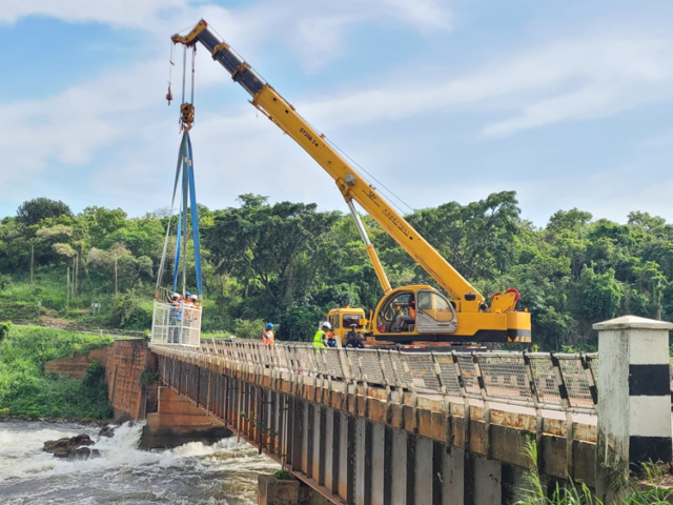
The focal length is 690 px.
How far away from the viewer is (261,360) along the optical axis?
20.6 meters

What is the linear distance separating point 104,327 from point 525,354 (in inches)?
2570

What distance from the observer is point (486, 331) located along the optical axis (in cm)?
2208

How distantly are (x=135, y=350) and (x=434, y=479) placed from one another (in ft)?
122

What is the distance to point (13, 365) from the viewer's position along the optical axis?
169ft

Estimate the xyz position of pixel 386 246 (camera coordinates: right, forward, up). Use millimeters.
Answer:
(5039, 69746, 580)

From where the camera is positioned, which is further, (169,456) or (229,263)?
(229,263)

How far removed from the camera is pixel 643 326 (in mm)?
6578

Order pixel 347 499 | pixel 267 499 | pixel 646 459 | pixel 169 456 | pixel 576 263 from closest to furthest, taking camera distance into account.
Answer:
pixel 646 459
pixel 347 499
pixel 267 499
pixel 169 456
pixel 576 263

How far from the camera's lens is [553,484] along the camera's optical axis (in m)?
7.77

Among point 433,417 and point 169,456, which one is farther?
point 169,456

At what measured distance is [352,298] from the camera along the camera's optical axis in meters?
63.0

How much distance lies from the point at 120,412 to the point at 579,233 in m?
54.2

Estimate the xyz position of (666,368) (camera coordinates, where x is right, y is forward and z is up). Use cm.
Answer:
(312, 659, -110)

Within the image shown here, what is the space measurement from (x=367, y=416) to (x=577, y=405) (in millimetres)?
5312

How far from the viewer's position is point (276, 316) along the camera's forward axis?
63.4 metres

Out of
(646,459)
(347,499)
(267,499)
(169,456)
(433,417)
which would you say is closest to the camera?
(646,459)

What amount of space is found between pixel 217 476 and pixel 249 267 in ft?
117

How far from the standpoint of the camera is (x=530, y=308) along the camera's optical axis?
54.7 metres

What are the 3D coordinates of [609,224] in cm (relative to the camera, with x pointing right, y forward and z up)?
(2672, 6821, 272)

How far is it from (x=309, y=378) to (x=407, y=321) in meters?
6.50

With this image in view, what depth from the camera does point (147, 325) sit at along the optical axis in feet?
224

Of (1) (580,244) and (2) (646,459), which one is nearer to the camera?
(2) (646,459)
